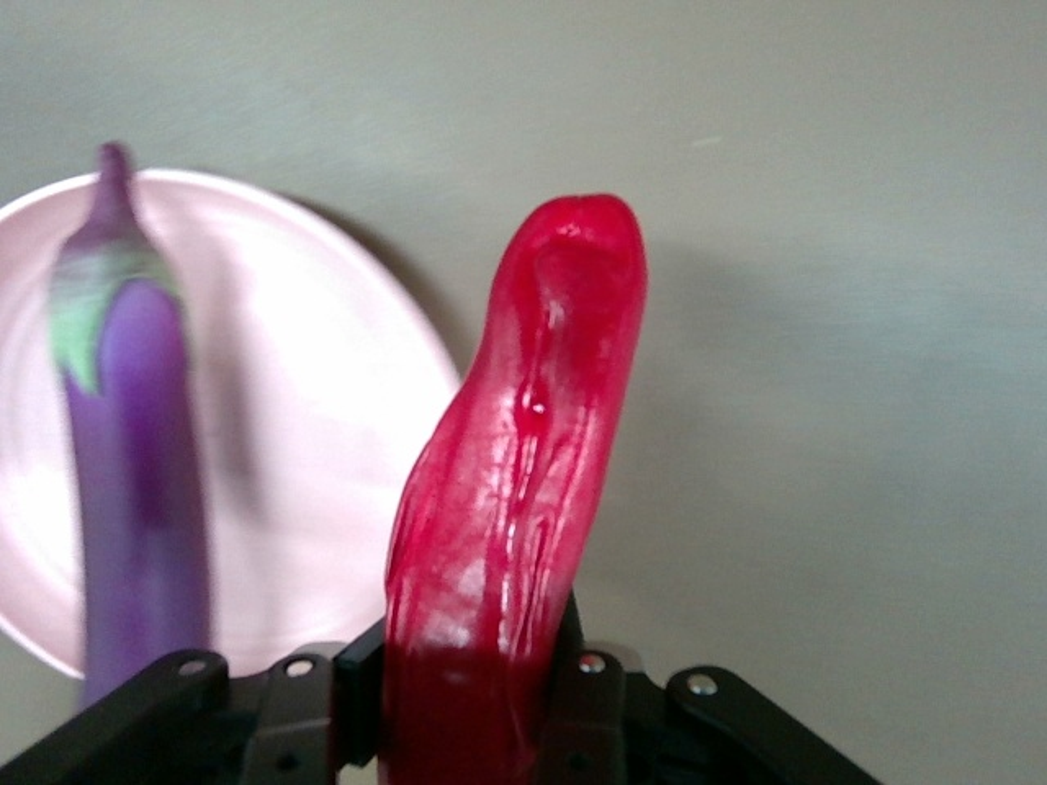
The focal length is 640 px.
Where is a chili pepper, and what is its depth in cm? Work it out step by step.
Pixel: (496, 514)
Endpoints: (414, 468), (594, 514)
Size in pixels = sqrt((594 - 414)^2 + (514 - 468)^2) = 186 px
Actual size: about 3.4 cm
Depth = focal length * actual size / size in pixels = 640 * 3.4 / 186 = 11.7 cm
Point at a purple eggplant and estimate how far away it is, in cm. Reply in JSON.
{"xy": [118, 319], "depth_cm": 18.8}
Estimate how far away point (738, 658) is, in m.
0.256
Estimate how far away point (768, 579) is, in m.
0.248
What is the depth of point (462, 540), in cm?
11.2
